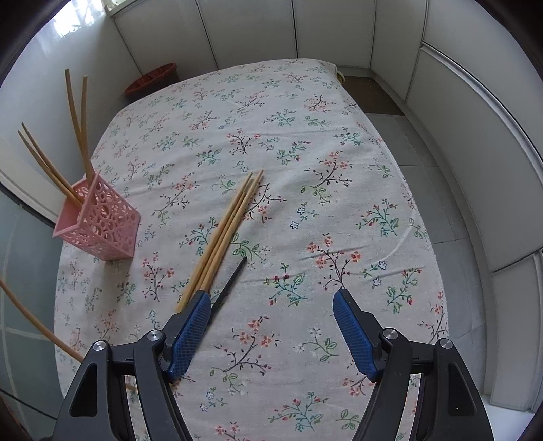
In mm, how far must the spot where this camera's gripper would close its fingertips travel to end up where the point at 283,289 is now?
65

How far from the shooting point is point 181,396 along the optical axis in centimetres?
15.8

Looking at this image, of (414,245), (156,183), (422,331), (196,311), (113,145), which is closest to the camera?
(196,311)

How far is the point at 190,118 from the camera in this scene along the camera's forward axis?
0.321 m

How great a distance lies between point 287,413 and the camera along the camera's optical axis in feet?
0.471

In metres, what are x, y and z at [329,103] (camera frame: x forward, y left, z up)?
(0.289, -0.095, 0.227)

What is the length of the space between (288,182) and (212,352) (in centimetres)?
19.9

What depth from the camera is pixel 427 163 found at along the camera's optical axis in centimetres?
59.2

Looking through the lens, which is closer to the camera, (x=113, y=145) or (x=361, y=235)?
(x=361, y=235)

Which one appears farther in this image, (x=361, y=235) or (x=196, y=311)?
(x=361, y=235)

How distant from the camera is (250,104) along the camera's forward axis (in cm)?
31.1

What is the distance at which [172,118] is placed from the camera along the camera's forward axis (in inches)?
13.03

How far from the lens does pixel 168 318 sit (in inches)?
7.66

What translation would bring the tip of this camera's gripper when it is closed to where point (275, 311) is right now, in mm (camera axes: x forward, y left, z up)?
(56, -1, -31)

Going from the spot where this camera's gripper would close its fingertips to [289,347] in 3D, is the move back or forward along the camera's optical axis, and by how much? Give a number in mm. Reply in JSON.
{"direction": "forward", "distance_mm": 42}

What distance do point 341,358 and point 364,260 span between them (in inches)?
3.82

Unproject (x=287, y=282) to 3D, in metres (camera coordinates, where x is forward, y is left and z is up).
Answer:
(0.195, -0.014, -0.042)

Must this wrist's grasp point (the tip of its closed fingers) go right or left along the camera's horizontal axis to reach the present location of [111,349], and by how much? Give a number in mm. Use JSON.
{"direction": "left", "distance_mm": 70}

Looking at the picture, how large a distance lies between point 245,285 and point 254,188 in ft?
0.359

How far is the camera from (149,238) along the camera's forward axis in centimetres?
23.7

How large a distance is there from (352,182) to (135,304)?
0.296 metres

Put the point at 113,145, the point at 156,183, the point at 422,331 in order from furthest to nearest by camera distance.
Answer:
the point at 113,145 → the point at 156,183 → the point at 422,331

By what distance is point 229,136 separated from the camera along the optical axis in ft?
0.933

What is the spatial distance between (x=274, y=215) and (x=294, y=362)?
5.89 inches

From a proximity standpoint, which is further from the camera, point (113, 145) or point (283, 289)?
point (113, 145)

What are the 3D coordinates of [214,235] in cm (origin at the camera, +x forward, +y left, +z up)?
(21.5, 6.1, 0.3)

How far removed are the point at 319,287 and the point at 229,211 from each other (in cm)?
12.3
